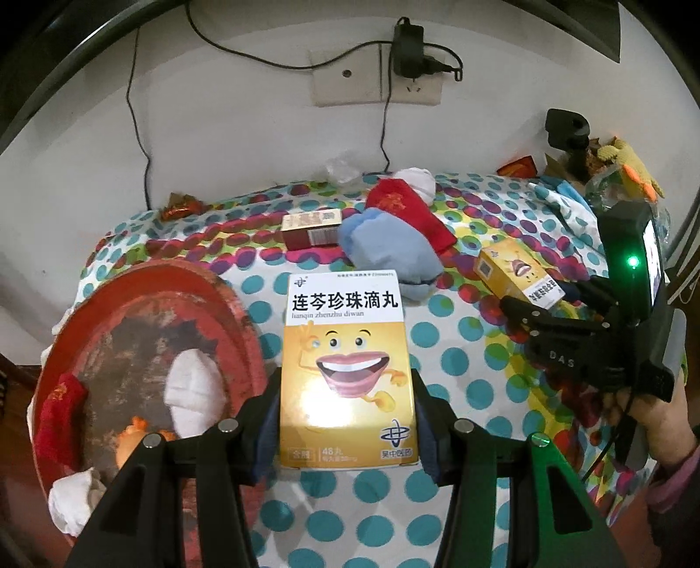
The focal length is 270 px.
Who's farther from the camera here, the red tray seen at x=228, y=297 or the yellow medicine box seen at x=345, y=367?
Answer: The red tray
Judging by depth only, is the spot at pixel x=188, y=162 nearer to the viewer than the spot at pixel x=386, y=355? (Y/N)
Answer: N
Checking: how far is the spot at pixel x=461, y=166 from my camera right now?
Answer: Approximately 36.1 cm
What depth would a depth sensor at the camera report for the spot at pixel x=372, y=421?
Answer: Approximately 8.8 cm
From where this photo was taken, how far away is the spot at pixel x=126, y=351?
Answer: Approximately 20.8 cm
